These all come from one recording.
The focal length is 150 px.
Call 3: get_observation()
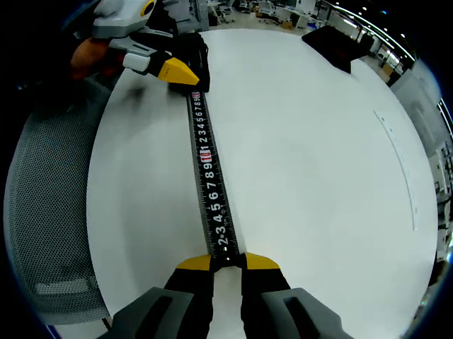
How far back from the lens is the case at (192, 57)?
14.1 cm.
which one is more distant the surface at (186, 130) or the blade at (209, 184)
The surface at (186, 130).
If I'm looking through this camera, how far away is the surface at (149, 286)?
11.3 cm.
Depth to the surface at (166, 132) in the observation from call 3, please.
16.2 cm.
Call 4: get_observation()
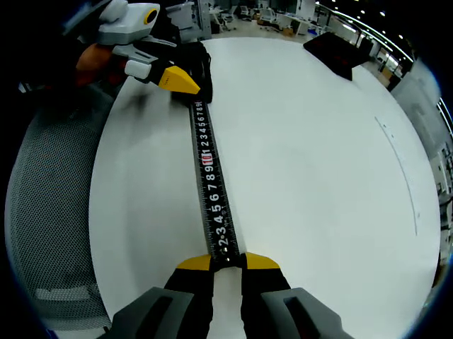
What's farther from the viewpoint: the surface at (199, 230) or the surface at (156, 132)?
The surface at (156, 132).
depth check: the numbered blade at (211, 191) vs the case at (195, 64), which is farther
The case.
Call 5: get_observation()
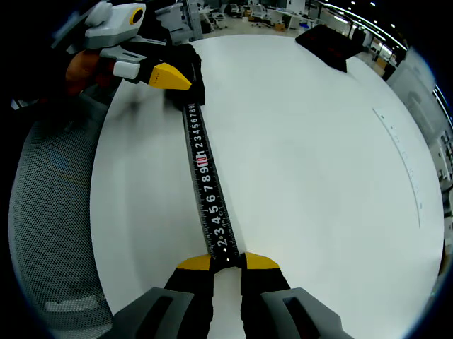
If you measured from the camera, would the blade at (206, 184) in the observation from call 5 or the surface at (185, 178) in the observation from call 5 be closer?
The blade at (206, 184) in the observation from call 5.
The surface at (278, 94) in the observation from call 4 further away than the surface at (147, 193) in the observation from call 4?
Yes.
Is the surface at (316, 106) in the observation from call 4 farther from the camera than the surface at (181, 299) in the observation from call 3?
Yes.
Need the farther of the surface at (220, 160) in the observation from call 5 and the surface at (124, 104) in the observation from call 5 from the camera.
The surface at (124, 104) in the observation from call 5.
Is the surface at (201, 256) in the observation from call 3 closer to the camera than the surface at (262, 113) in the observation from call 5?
Yes.
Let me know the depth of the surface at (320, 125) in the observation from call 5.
16.3 cm.
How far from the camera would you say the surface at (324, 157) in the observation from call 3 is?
14.9 cm.
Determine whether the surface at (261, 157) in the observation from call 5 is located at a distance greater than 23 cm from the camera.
No.
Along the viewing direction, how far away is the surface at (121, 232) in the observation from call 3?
13.0 cm.
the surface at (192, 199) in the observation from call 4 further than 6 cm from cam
Yes.
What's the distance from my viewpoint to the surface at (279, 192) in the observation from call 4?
14.2 cm.
